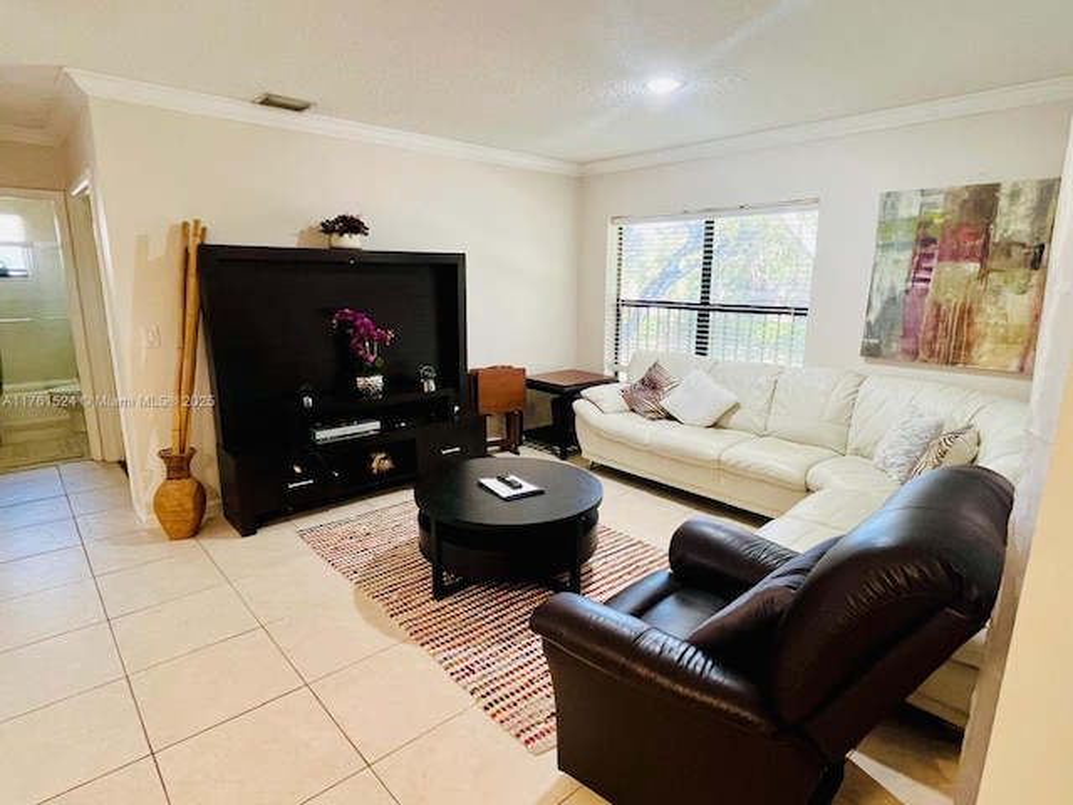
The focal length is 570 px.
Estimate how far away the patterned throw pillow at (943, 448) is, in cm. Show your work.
Opposite edges: (912, 467), (978, 451)
Physical size ≈ 33.0 cm
Size in the image = sqrt((978 - 912)^2 + (467 - 451)^2) = 68 px
Depth = focal length * physical size / size in the image = 570 * 33.0 / 68 = 276.6 cm
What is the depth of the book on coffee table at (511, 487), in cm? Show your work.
Opposite edges: (477, 482), (544, 492)
Physical size ≈ 34.2 cm
Size in the image = sqrt((544 - 477)^2 + (492 - 482)^2) = 68 px
Depth = focal length * physical size / size in the image = 570 * 34.2 / 68 = 286.7 cm
